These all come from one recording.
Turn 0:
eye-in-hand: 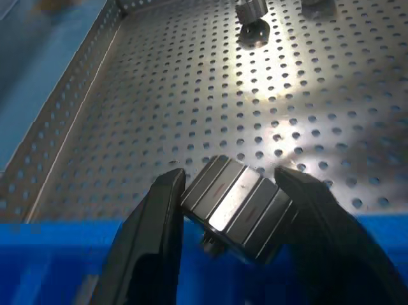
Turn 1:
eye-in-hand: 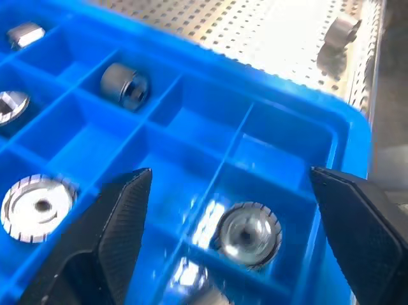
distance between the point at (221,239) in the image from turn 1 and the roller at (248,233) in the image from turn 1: 15 millimetres
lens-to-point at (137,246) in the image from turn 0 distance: 65 millimetres
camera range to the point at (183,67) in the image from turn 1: 177 millimetres
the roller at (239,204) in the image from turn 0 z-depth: 88 millimetres
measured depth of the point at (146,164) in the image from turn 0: 231 millimetres
